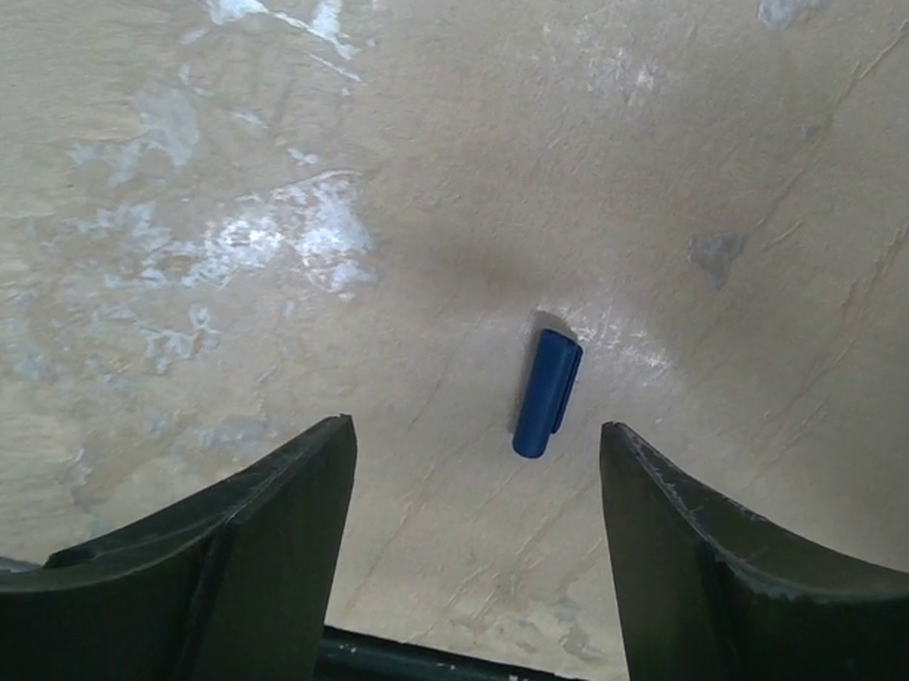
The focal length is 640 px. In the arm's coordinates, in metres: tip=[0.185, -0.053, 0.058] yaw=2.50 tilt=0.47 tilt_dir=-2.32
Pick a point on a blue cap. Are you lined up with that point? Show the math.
Blue cap: pixel (548, 393)
Where the gripper would land: (471, 348)
Gap right in the image ≈ 0.023 m
Gap up in the image ≈ -0.013 m
Image right, in the arm's axes = (cos(yaw), sin(yaw)) = (cos(2.50), sin(2.50)) = (-0.801, 0.598)
Image up, in the arm's axes = (-sin(yaw), cos(yaw)) = (-0.598, -0.801)
Move = gap right · image right + gap up · image up = 0.023 · (-0.801, 0.598) + (-0.013) · (-0.598, -0.801) = (-0.011, 0.024) m
New position = tip + move = (0.185, -0.053) + (-0.011, 0.024) = (0.174, -0.029) m
Distance to move = √((-0.011)² + 0.024²) = 0.026 m
Lined up (within 0.02 m)? 0.026 ≥ 0.02, so no
